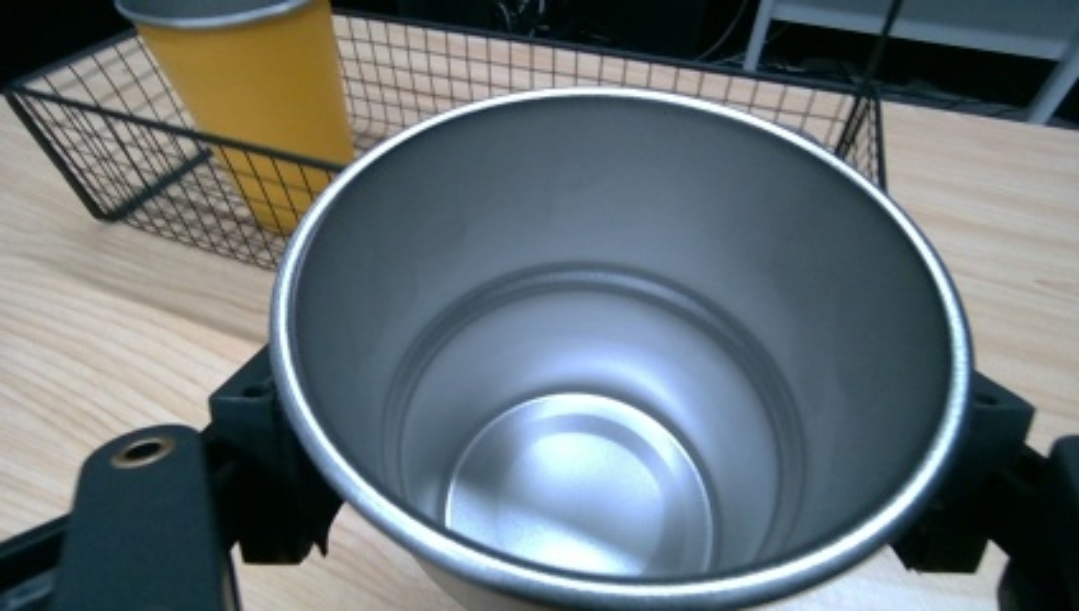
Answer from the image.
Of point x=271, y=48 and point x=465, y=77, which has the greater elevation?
point x=271, y=48

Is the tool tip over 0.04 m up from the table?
yep

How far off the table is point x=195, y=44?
approx. 0.105 m

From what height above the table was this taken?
approx. 0.191 m

